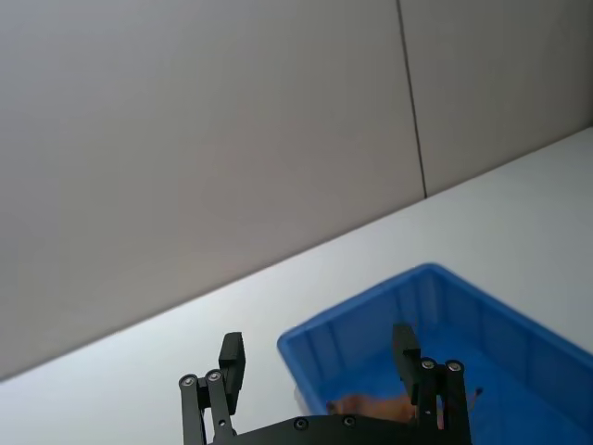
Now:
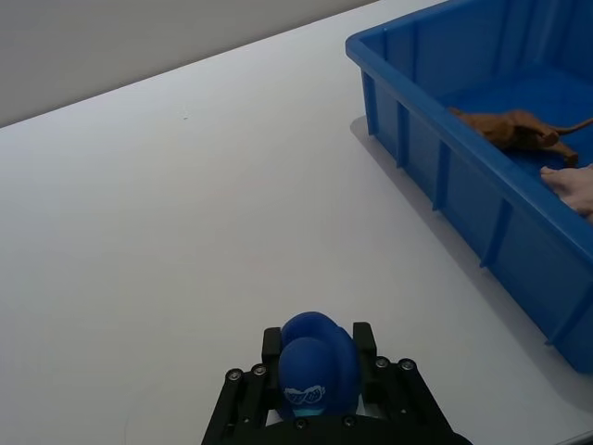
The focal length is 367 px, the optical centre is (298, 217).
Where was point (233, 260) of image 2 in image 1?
out of view
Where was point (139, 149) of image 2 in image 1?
[115, 431]
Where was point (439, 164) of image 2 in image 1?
out of view
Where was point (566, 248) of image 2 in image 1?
out of view
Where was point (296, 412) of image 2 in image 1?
out of view
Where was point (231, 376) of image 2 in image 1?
on the gripper
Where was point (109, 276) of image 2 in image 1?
out of view
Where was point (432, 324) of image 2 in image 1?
out of view
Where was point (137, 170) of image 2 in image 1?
out of view
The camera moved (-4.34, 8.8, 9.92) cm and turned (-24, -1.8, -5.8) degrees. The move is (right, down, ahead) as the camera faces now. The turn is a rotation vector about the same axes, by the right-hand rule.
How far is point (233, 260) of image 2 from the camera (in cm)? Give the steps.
Same point in image 1: out of view, so can't triangulate
Depth ≈ 21.5 cm
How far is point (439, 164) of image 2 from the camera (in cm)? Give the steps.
Same point in image 1: out of view, so can't triangulate
Depth ≈ 18.3 cm
